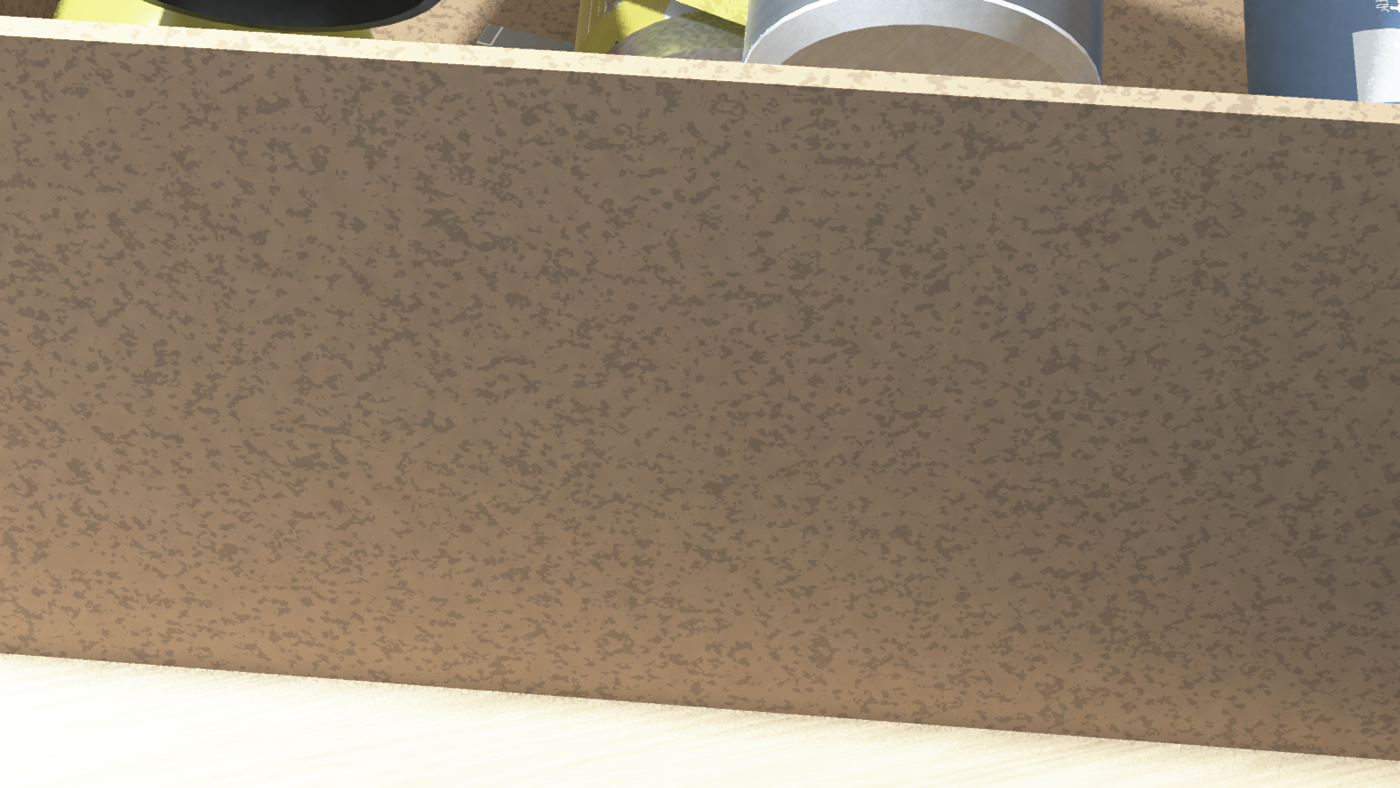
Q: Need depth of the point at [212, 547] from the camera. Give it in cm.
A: 54.9 cm
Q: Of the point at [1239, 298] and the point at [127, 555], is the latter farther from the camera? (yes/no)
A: Yes
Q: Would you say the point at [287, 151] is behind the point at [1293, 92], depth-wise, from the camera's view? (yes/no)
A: No
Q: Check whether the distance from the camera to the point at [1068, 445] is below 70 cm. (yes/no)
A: Yes
